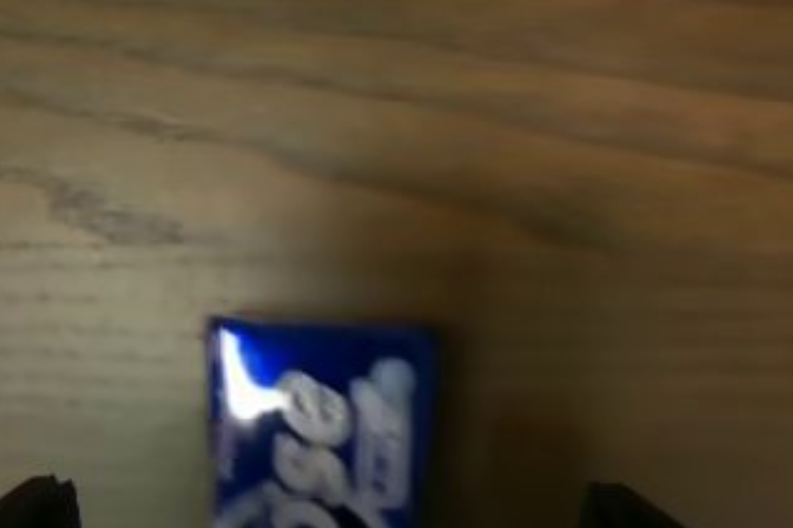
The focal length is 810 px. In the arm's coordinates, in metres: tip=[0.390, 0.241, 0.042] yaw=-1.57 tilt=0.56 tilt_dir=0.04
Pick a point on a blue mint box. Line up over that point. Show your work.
Blue mint box: pixel (323, 387)
Spot straight below the gripper: (344, 449)
Offset right in the image ≈ -0.003 m
Offset up in the image ≈ 0.009 m
Image right, in the arm's axes = (cos(yaw), sin(yaw)) = (cos(-1.57), sin(-1.57)) = (0.001, -1.000)
Image up, in the arm's axes = (-sin(yaw), cos(yaw)) = (1.000, 0.001)
Move = offset right × image right + offset up × image up = -0.003 × (0.001, -1.000) + 0.009 × (1.000, 0.001) = (0.009, 0.003) m
New position = tip + move = (0.390, 0.241) + (0.009, 0.003) = (0.399, 0.244) m
Distance to move = √(0.009² + 0.003²) = 0.009 m
Lined up before the move (within 0.02 m)? 0.009 < 0.02, so yes
